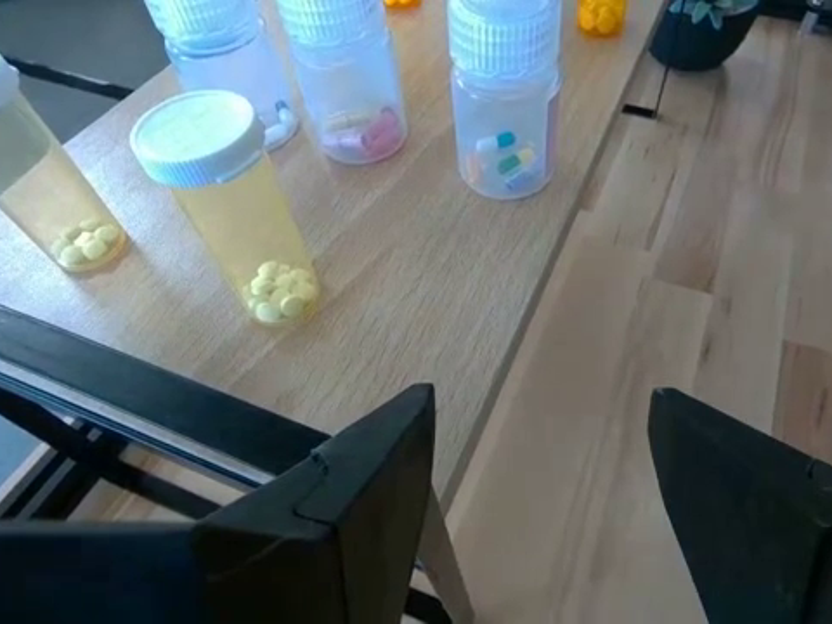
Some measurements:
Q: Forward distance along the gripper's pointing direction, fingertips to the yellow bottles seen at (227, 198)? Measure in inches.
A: I'd say 1.2 inches.
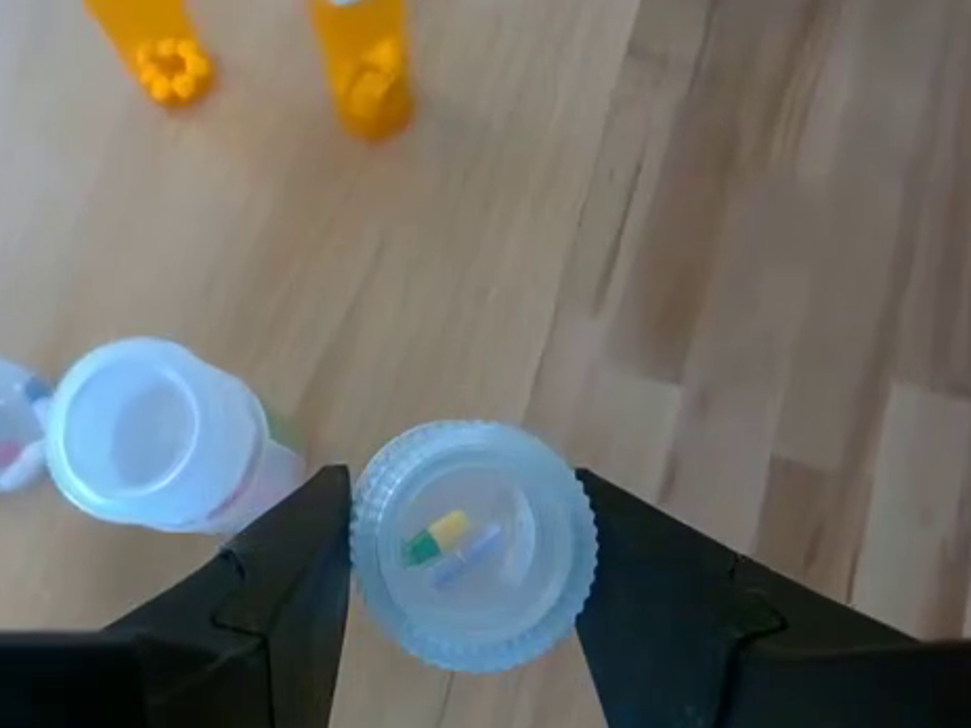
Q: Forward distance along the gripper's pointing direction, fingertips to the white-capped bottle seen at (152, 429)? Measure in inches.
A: I'd say 0.4 inches.
